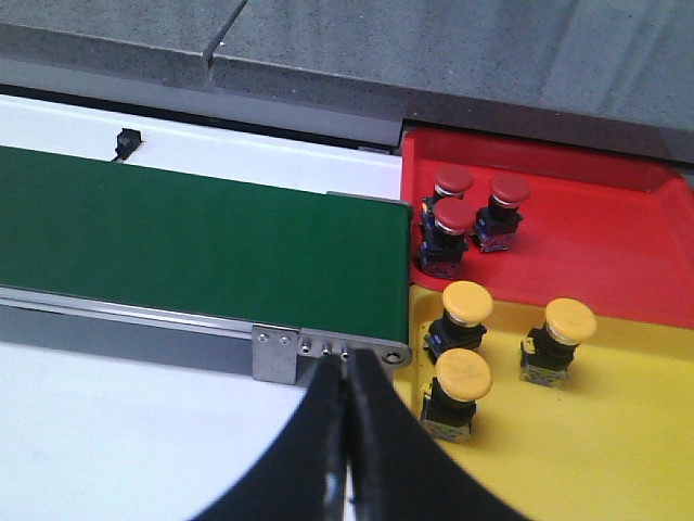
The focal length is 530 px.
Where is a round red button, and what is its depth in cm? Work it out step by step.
Location: (453, 214)
Edges: (439, 200), (468, 228)
Size in the image = sqrt((468 - 439)^2 + (228 - 200)^2) = 40 px
Actual size: about 3.7 cm
Distance = focal length * actual size / size in the image = 530 * 3.7 / 40 = 49.0 cm
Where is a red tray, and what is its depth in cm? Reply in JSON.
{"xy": [605, 238], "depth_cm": 57.2}
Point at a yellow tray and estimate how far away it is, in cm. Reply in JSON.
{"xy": [599, 447], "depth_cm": 40.4}
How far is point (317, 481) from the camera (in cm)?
6.8
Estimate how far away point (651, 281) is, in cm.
53.4
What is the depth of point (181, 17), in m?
0.634
